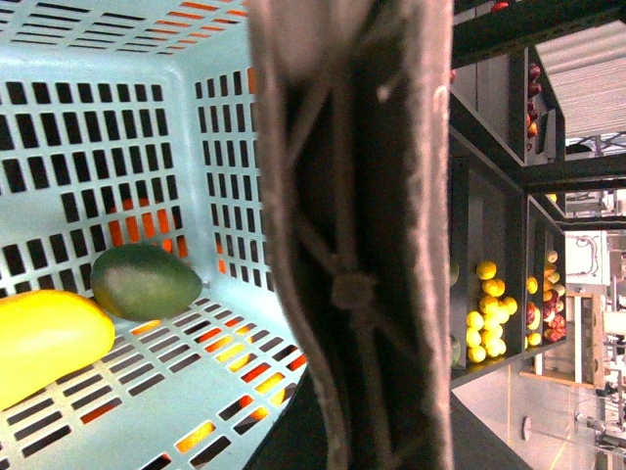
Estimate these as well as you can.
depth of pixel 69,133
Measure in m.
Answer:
The camera sees pixel 69,133 at a depth of 0.26 m.
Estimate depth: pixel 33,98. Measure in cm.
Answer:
Pixel 33,98 sits 25 cm from the camera.
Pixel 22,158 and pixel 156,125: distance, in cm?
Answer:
From pixel 22,158 to pixel 156,125 it is 9 cm.
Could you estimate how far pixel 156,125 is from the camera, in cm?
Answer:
Measured from the camera, pixel 156,125 is 30 cm away.
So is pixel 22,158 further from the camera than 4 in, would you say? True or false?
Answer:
True
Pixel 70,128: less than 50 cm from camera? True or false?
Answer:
True
